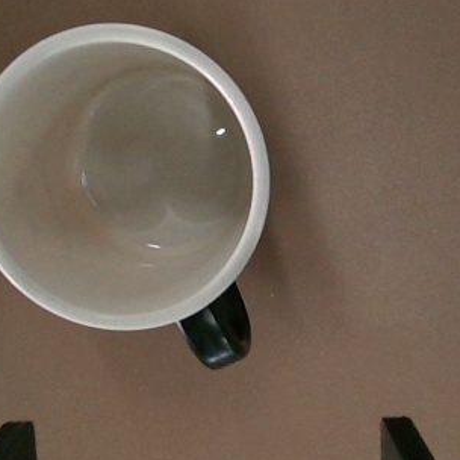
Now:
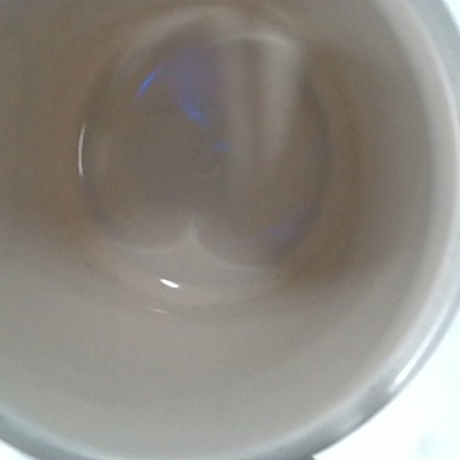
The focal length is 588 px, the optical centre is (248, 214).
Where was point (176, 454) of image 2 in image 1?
moved
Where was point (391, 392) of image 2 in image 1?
moved
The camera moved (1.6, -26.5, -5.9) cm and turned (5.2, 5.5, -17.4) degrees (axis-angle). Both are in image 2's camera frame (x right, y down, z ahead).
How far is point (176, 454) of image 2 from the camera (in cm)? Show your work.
Same point in image 1: it moved, so can't triangulate
Depth ≈ 8.8 cm
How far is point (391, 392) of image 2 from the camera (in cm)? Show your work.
Same point in image 1: it moved, so can't triangulate
Depth ≈ 8.6 cm
